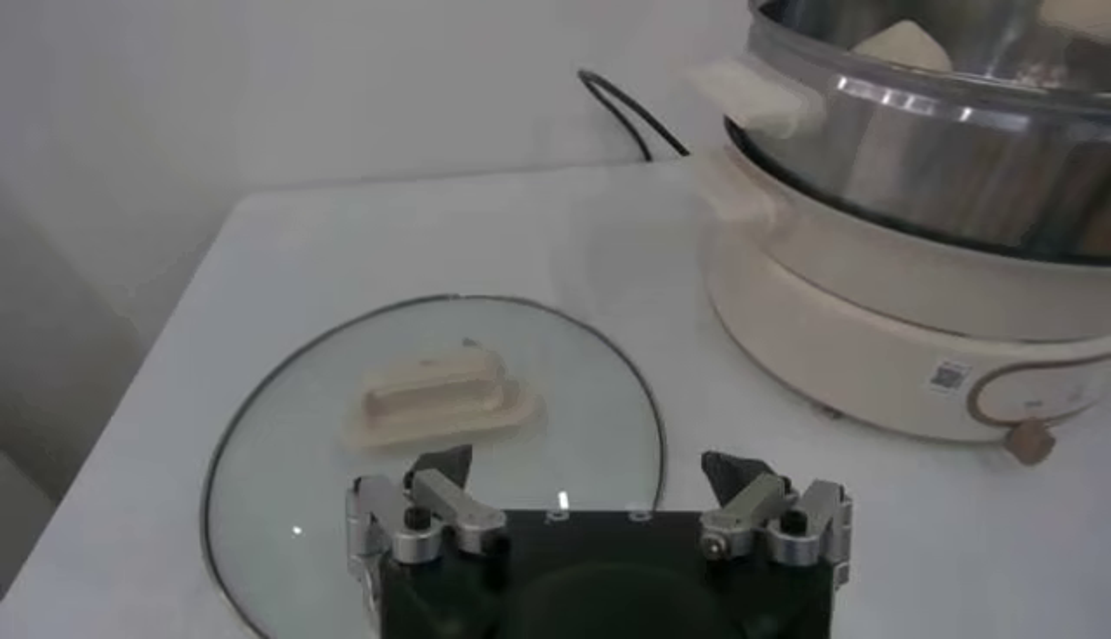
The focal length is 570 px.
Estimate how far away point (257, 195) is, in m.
0.61
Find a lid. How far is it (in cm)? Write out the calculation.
Pixel: (580, 461)
Endpoints: (204, 546), (627, 357)
Size in the image = sqrt((627 - 204)^2 + (546 - 357)^2) = 463 px
Physical size: about 29.3 cm
Depth = focal length * physical size / size in the image = 570 * 29.3 / 463 = 36.1 cm
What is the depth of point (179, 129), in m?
0.56
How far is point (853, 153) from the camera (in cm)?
30.1
